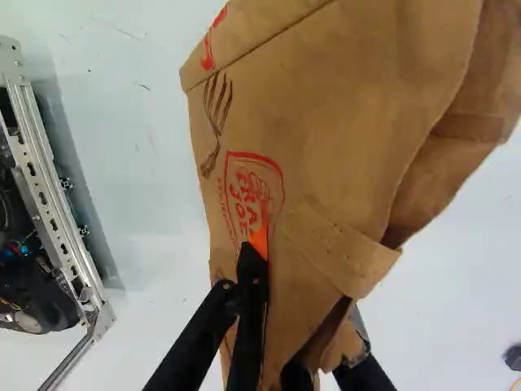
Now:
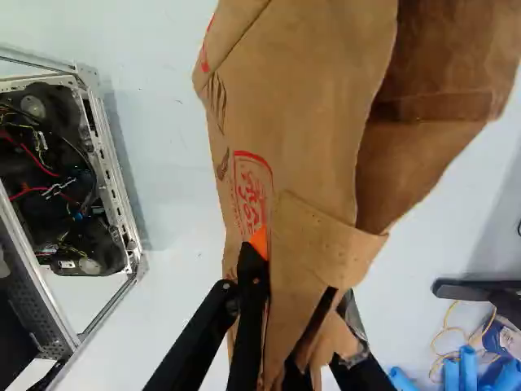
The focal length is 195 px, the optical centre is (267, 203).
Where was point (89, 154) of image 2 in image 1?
[13, 170]
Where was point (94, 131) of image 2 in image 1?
[16, 136]
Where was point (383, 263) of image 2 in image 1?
[445, 327]
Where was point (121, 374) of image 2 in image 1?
out of view
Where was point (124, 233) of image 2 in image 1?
[75, 277]
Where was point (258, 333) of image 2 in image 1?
on the gripper
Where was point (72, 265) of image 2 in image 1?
[9, 319]
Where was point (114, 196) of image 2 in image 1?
[55, 229]
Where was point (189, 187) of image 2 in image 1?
[166, 214]
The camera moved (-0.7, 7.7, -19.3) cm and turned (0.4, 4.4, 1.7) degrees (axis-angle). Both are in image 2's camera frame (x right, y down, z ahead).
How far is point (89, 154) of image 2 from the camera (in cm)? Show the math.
Same point in image 1: (13, 170)
Lens distortion: too large to triangulate
Estimated depth ≈ 45.3 cm
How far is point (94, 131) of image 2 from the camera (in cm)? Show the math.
Same point in image 1: (16, 136)
Lens distortion: too large to triangulate
Estimated depth ≈ 44.4 cm
